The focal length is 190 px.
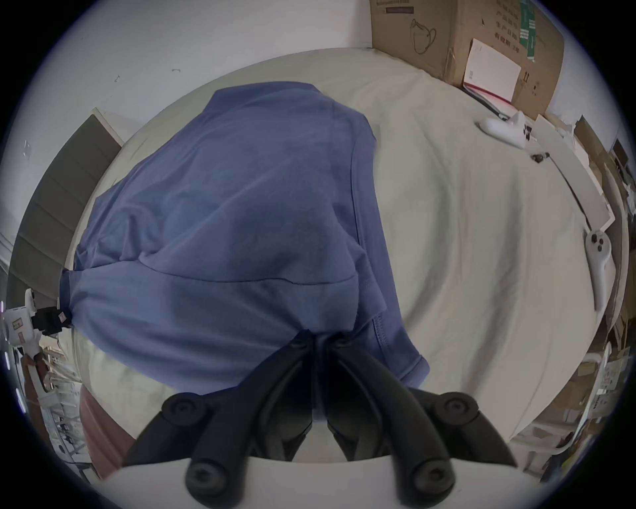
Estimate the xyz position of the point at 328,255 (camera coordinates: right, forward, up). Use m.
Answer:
(0.007, 0.124, -0.001)

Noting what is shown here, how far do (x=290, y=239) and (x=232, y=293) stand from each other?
6.3cm

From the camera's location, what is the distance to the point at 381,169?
0.481ft

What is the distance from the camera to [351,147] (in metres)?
0.157

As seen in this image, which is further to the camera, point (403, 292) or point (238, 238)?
point (238, 238)

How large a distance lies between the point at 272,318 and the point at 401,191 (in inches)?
5.45

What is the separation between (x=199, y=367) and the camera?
5.20 inches

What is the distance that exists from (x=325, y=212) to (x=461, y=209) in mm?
114

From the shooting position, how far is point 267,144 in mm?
168

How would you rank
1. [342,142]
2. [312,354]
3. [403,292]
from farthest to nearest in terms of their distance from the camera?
[342,142] > [403,292] > [312,354]

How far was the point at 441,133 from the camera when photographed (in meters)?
0.162

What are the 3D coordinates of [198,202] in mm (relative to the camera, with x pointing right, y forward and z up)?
(-122, 163, 54)

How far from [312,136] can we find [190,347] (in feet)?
0.767

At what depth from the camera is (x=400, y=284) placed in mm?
112

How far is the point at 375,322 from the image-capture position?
0.112m

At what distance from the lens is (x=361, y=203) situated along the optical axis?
5.51 inches

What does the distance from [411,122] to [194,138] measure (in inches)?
11.62

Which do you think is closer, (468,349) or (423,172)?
(468,349)

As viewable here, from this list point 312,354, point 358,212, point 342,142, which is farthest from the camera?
point 342,142

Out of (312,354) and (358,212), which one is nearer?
(312,354)

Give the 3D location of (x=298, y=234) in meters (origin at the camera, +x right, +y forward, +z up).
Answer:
(-0.014, 0.134, 0.014)

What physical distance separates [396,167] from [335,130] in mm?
74

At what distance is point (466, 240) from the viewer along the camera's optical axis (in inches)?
4.46
